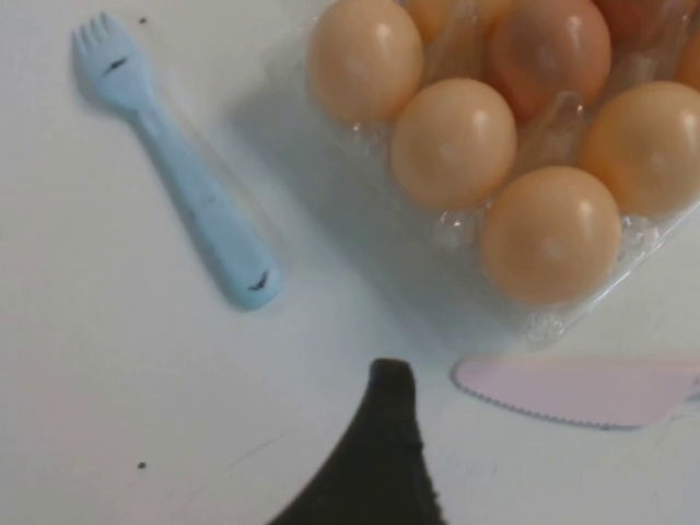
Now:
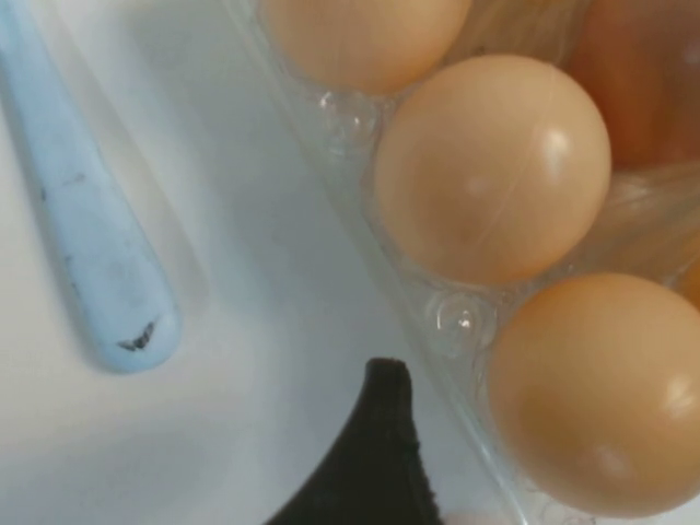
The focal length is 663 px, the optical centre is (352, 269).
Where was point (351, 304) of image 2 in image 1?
[387, 250]
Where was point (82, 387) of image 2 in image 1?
[229, 324]
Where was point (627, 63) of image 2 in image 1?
[514, 70]
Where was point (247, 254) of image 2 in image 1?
[318, 230]
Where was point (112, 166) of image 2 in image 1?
[227, 191]
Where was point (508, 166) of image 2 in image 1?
[455, 132]
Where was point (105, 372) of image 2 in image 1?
[242, 313]
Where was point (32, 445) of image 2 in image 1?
[204, 363]
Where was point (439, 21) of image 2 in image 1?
[409, 66]
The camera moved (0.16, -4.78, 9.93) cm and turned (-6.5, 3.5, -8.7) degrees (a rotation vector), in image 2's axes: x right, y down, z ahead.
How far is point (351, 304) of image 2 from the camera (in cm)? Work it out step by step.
In image 1: (387, 250)
Lens distortion: small
Corrected for the turn = (387, 250) rotated by (6.5, -3.5, 8.7) degrees = (355, 177)
Disparity in y = 177 - 304 = -127 px
Pixels from centre = 177 - 269 = -92 px
Depth = (focal length * move down - pixels from centre * move ahead) / disparity = (663 * (-4.78) - (-92) * 9.93) / (-127) = (-3169.14 - (-913.56)) / (-127) = -2255.58 / (-127) = 17.8 cm
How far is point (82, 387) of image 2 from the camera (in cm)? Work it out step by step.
In image 1: (229, 324)
Lens distortion: small
Corrected for the turn = (229, 324) rotated by (6.5, -3.5, 8.7) degrees = (186, 227)
Disparity in y = 227 - 387 = -160 px
Pixels from centre = 227 - 269 = -42 px
Depth = (focal length * move down - pixels from centre * move ahead) / disparity = (663 * (-4.78) - (-42) * 9.93) / (-160) = (-3169.14 - (-417.06)) / (-160) = -2752.08 / (-160) = 17.2 cm
